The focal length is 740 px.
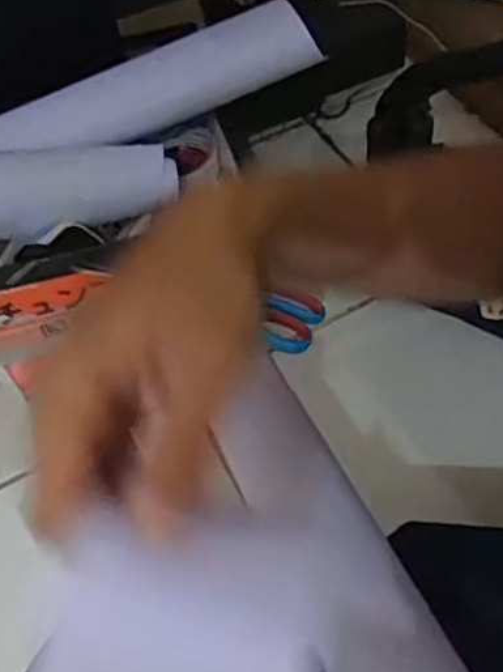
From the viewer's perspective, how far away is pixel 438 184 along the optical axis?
37.8 centimetres

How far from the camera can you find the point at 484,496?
643mm

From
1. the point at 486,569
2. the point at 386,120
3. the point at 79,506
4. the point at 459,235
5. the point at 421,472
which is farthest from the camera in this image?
the point at 421,472

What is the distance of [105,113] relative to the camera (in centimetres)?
63.2

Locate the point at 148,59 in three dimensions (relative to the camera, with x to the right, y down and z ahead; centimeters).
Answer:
(-8.8, -23.7, 62.7)

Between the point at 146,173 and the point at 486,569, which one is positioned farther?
the point at 146,173

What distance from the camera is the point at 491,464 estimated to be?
648 millimetres

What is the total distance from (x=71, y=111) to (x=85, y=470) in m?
0.466

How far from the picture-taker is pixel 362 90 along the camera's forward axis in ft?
2.979

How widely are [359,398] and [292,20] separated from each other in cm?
33.7

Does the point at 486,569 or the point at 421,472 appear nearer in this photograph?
the point at 486,569

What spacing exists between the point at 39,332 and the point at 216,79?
257mm

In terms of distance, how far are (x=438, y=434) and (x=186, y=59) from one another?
396 mm

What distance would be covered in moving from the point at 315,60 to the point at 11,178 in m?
0.273

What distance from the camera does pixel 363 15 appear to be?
0.835 meters

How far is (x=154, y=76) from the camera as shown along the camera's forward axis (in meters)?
0.628

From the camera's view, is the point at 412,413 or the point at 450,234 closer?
the point at 450,234

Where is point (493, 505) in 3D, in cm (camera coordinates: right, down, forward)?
(20.9, 14.5, 63.9)

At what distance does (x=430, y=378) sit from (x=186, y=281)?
478 millimetres

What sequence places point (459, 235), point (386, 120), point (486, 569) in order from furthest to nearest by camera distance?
point (386, 120) → point (486, 569) → point (459, 235)

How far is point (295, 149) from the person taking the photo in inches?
38.34

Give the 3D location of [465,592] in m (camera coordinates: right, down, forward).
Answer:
(0.130, 0.154, 0.453)

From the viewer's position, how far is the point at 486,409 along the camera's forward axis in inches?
26.32
